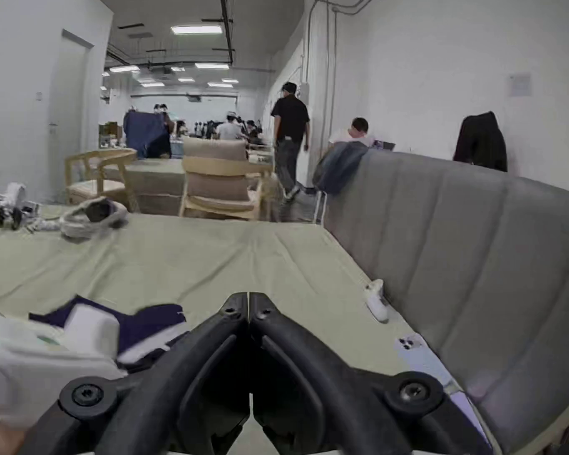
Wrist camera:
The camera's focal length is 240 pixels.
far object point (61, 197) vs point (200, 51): Point (200, 51)
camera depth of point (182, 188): 1.9 metres
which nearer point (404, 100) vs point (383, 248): Point (383, 248)
